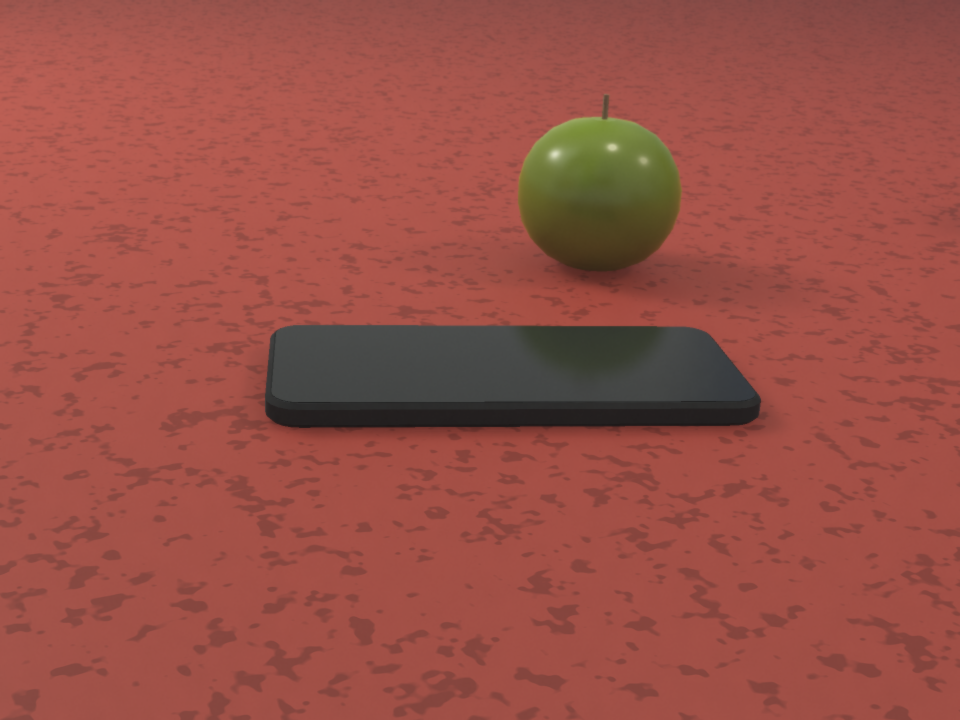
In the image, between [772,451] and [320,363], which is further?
[320,363]

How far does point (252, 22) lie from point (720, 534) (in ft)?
3.594

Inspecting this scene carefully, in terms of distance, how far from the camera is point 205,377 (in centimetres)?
45.3

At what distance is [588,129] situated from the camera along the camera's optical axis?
56.3 cm

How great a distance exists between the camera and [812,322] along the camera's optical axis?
53.6 centimetres

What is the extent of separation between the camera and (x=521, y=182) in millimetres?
577

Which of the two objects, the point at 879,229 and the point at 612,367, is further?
the point at 879,229

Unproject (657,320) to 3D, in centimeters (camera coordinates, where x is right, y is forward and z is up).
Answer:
(6.9, 53.0, 1.5)

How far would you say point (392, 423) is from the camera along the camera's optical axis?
0.419 m

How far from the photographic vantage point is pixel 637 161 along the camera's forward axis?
555mm

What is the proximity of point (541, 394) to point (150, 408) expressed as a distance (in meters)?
0.122

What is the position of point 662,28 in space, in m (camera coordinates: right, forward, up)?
(0.193, 1.454, 0.351)

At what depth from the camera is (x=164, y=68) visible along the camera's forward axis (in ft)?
3.468

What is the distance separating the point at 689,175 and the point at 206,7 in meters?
0.835

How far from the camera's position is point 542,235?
22.46 inches

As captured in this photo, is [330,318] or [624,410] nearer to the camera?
[624,410]

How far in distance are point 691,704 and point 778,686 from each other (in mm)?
22
